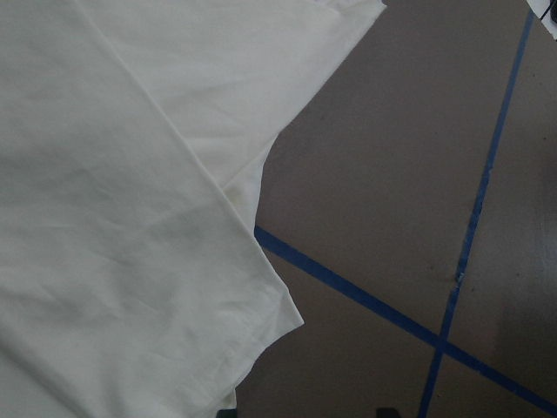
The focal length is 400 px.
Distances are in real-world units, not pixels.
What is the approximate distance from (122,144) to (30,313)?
9.2cm

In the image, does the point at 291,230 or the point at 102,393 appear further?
the point at 291,230

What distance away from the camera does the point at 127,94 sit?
0.217m

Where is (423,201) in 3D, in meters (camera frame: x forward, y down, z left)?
(0.335, -0.008, -0.119)

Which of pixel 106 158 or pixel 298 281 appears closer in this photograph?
pixel 106 158

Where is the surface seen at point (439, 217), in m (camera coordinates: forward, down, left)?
(0.343, 0.005, -0.136)

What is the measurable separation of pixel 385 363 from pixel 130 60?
0.259 meters

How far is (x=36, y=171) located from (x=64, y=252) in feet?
0.133

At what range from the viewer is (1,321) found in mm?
178

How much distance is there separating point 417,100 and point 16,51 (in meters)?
0.289

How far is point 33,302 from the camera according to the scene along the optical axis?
185 millimetres

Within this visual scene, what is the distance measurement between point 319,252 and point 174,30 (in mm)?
165

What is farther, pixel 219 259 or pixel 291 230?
pixel 291 230

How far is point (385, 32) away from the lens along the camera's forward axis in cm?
33.7

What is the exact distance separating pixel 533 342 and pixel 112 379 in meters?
0.385

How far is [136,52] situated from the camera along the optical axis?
0.223 meters

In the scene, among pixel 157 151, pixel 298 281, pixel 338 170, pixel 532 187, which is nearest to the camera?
pixel 157 151

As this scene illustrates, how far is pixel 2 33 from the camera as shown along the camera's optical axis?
0.192 metres

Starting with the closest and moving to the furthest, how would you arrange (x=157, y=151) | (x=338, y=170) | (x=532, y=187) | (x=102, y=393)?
(x=102, y=393) → (x=157, y=151) → (x=338, y=170) → (x=532, y=187)

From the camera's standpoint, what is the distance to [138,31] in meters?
0.225

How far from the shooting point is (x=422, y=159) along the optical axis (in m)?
0.341

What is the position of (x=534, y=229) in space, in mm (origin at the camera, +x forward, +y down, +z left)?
(415, 19, -263)

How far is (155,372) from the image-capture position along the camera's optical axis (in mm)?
207
